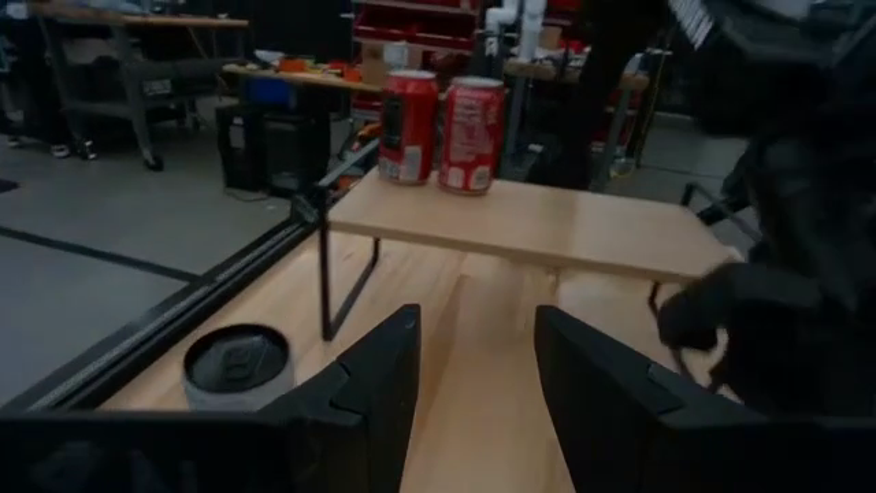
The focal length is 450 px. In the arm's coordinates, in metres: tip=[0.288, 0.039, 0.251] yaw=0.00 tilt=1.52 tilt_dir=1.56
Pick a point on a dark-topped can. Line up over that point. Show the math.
Dark-topped can: at (238, 369)
Spot straight below the gripper: below the picture
Error right in the picture ≈ -0.106 m
Error up in the picture ≈ 0.094 m
Picture right, in the arm's axes = (cos(yaw), sin(yaw)) = (cos(0.00), sin(0.00)) = (1.000, 0.000)
Picture up, in the arm's axes = (-sin(yaw), cos(yaw)) = (0.000, 1.000)
Move = error right × picture right + error up × picture up = -0.106 × (1.000, 0.000) + 0.094 × (0.000, 1.000) = (-0.106, 0.094) m
Target = tip + move = (0.288, 0.039) + (-0.106, 0.094) = (0.182, 0.133) m
Distance to move = √((-0.106)² + 0.094²) = 0.142 m
Lined up to begin with (within 0.02 m)? 0.142 ≥ 0.02, so no
